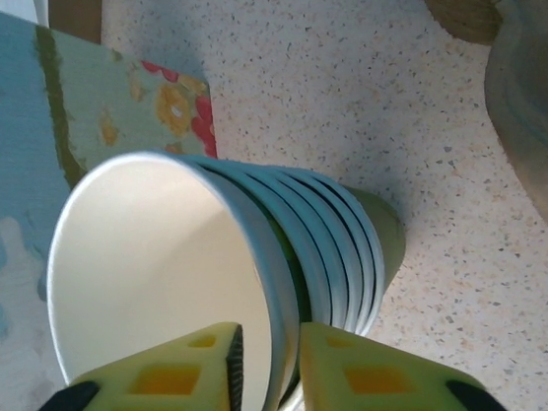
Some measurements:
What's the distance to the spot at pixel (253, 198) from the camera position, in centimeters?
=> It's roughly 10.2 centimeters from the lens.
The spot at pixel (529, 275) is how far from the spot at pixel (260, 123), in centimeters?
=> Close to 20.6 centimeters.
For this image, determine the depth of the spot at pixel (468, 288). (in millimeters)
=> The camera is 236 millimeters from the spot at pixel (468, 288).
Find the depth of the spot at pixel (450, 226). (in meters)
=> Estimated at 0.240 meters.
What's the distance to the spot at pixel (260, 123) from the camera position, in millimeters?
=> 307 millimeters or so.
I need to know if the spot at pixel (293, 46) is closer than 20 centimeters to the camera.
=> no
